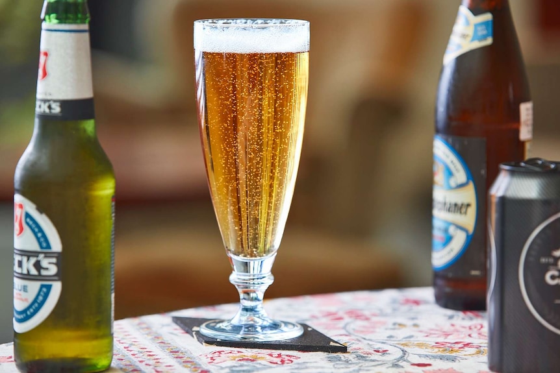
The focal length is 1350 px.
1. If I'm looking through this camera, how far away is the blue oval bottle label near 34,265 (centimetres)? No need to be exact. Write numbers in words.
Seventy-seven centimetres
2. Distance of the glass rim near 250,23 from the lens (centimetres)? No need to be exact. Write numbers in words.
Eighty-nine centimetres
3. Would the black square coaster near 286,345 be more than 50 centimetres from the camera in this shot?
Yes
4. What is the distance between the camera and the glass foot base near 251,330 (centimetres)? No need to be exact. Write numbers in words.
Eighty-nine centimetres
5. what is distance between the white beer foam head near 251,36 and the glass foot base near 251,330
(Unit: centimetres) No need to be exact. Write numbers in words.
Nineteen centimetres
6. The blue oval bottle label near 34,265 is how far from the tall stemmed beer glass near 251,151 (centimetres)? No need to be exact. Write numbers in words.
Seventeen centimetres
